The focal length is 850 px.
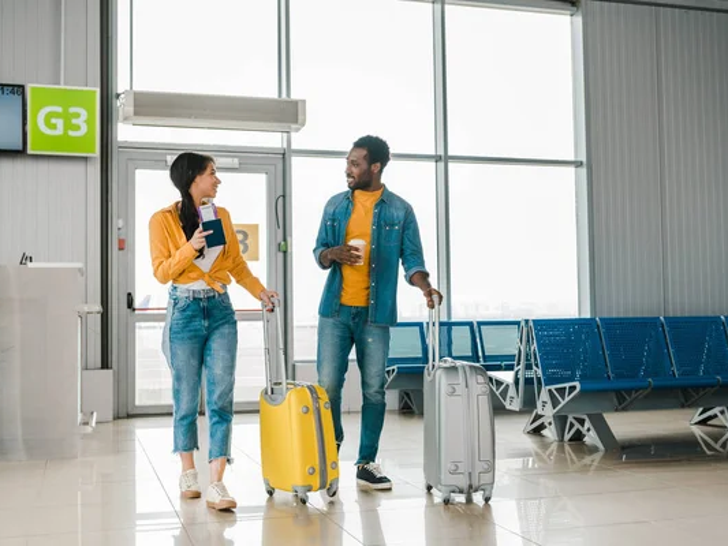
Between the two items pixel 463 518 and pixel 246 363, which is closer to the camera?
pixel 463 518

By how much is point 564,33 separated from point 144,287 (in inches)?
197

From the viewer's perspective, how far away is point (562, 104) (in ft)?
28.6

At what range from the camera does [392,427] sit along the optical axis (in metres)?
6.42

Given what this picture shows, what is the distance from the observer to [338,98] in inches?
316

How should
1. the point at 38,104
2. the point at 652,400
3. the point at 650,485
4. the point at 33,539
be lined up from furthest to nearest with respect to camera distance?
1. the point at 38,104
2. the point at 652,400
3. the point at 650,485
4. the point at 33,539

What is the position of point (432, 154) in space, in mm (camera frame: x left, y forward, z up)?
(-663, 8233, 1147)

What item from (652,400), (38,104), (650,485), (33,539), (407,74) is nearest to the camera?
(33,539)

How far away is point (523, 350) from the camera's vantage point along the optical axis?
545 centimetres

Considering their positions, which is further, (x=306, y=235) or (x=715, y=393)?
(x=306, y=235)

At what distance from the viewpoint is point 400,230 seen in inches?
156

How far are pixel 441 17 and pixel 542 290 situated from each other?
2875 millimetres

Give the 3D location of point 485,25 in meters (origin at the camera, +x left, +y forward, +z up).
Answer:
(-1.22, 8.53, 2.49)

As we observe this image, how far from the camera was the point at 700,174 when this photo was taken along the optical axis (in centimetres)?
902

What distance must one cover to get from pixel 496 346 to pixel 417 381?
98cm

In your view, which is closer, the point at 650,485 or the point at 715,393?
the point at 650,485

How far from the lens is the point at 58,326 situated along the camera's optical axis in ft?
16.5

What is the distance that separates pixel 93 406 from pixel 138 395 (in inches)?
18.7

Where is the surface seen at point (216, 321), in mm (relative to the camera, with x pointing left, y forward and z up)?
(610, 3503, -201)

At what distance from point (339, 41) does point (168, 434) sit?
13.5ft

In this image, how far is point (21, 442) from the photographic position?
489 cm

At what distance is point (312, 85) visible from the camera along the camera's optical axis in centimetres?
792

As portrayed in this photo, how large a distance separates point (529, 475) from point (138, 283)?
4234mm
